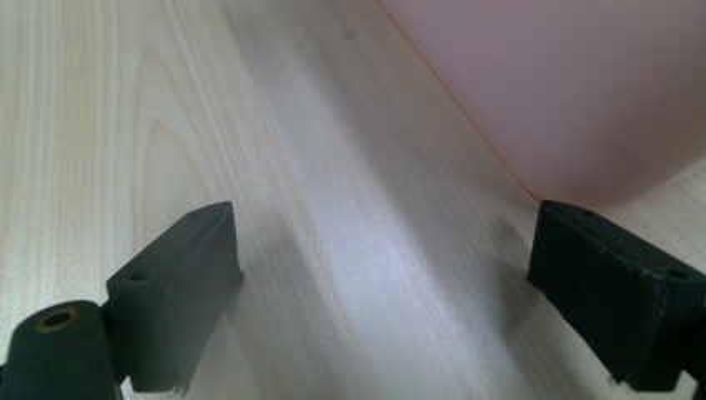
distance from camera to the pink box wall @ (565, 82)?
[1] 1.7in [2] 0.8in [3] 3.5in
3
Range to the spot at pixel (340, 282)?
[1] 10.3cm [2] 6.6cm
1
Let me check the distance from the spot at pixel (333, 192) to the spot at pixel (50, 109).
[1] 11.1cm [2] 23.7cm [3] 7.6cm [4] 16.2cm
1
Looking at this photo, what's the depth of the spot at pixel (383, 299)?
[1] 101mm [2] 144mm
1
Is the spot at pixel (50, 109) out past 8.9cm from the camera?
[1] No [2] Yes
2
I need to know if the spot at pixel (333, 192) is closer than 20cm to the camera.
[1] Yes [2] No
1
